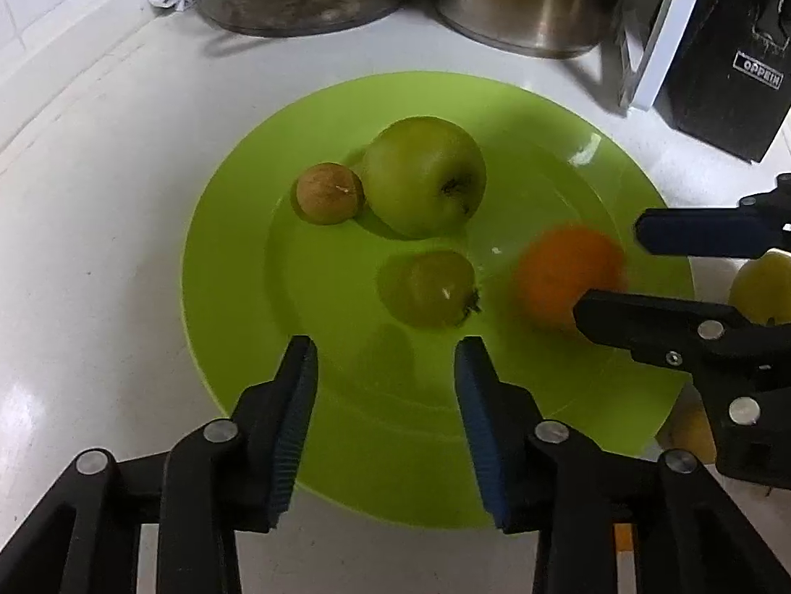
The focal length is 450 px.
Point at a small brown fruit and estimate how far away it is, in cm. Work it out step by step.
Pixel: (328, 193)
Edge pixels: (328, 162), (328, 224)
Size in the image = 224 - 162 = 62 px
Physical size ≈ 2.6 cm
Depth = focal length · physical size / size in the image = 450 · 2.6 / 62 = 18.9 cm
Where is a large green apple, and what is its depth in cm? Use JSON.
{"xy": [425, 175], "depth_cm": 16.1}
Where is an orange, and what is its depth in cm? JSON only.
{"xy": [565, 273], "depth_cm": 15.0}
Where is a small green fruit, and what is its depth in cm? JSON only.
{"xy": [435, 287], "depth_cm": 15.8}
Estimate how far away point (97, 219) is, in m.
0.20
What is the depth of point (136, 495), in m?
0.06
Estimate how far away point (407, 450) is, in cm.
13.4
